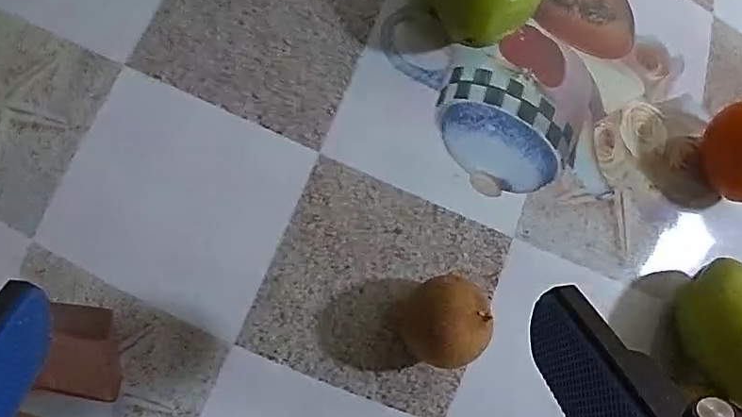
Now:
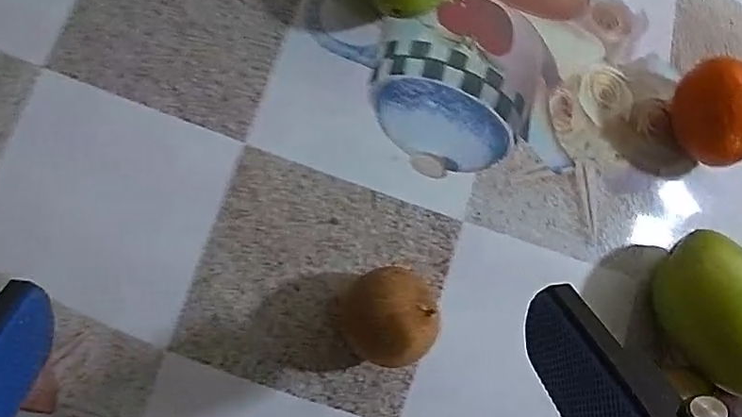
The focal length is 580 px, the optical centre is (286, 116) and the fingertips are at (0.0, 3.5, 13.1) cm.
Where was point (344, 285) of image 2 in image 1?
[405, 290]
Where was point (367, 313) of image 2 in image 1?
[427, 317]
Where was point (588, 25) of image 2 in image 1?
[632, 64]
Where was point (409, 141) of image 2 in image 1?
[470, 161]
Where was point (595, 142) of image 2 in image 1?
[632, 173]
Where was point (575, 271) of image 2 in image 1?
[608, 289]
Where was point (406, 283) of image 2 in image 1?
[467, 290]
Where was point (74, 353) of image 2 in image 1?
[140, 343]
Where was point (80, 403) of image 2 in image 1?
[143, 392]
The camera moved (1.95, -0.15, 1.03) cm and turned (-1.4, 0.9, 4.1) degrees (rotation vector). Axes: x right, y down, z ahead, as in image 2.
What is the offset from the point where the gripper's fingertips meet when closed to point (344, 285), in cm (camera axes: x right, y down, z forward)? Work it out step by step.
Match in image 1: (405, 290)
Lens distortion: too large to triangulate
Estimated depth: about 15.4 cm
Right of the camera = (x - centre x) * depth / focal length = (344 - 286) * 15.4 / 580 = 1.5 cm
Down from the camera = (y - centre y) * depth / focal length = (285 - 116) * 15.4 / 580 = 4.5 cm
From the fingertips = (right, down, depth) - fingertips = (1.5, 4.5, 15.4) - (0.0, 3.5, 13.1) = (1.5, 1.0, 2.3) cm
If I closed now, would that point be between the fingertips? no
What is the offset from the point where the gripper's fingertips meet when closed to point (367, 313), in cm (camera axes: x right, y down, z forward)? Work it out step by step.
Match in image 1: (427, 317)
Lens distortion: too large to triangulate
Estimated depth: about 13.3 cm
Right of the camera: about 2.0 cm
Down from the camera: about 4.7 cm
From the fingertips = (right, down, depth) - fingertips = (2.0, 4.7, 13.3) - (0.0, 3.5, 13.1) = (2.0, 1.2, 0.2) cm
If I closed now, would that point be between the fingertips? maybe
